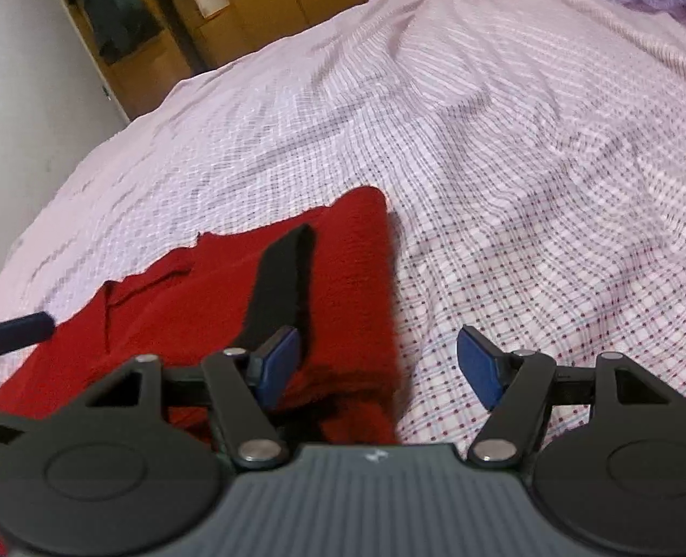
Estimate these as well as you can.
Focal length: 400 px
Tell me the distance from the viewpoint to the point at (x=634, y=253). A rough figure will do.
173 millimetres or so.
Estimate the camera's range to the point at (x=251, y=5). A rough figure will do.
2122 millimetres or so.
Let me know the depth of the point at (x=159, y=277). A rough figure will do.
Approximately 364 millimetres.
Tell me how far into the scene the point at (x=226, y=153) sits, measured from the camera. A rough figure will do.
488 millimetres, roughly.
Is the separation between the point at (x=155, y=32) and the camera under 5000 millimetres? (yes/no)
yes
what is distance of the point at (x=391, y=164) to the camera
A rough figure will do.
Roughly 326 millimetres.
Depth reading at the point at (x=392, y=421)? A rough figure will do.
About 173 millimetres from the camera.
